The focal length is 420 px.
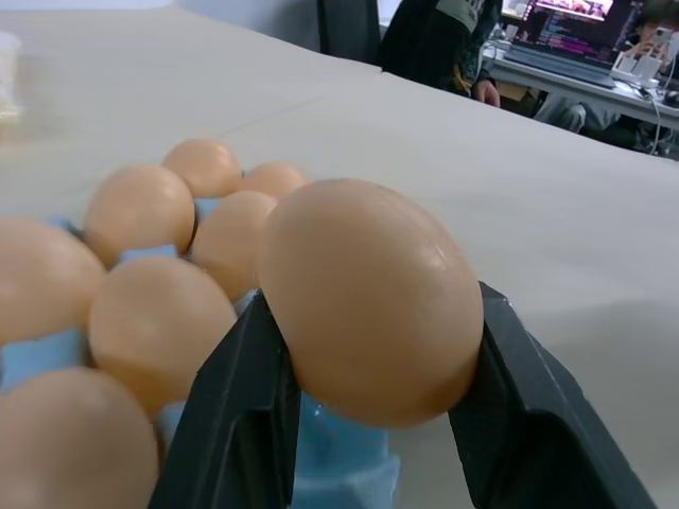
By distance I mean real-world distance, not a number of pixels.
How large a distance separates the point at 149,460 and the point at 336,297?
0.064 m

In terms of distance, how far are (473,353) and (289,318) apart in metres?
0.031

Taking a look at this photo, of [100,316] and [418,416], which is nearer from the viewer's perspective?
[418,416]

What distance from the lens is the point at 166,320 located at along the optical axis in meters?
0.115

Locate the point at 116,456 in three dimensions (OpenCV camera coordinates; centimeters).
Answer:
(-4.8, 4.4, 9.0)

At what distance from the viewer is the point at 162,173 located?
183mm

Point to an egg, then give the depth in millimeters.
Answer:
(371, 298), 67 millimeters

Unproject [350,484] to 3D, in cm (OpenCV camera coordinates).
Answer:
(0.3, 5.8, 10.5)

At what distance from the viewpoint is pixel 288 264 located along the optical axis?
0.240 ft

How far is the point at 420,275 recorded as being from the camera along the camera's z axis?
68 mm

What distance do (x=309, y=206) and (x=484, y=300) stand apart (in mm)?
37

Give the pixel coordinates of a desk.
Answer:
[541, 191]

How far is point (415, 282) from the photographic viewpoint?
2.67 inches

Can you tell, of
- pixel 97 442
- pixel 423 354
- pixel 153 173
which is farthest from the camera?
pixel 153 173

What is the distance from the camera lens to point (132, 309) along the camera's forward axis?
119 millimetres

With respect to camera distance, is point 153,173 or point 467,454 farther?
point 153,173

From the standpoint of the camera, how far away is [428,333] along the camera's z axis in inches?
2.59

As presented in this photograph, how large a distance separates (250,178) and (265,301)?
14.7 centimetres

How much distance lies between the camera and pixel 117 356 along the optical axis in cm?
11.5
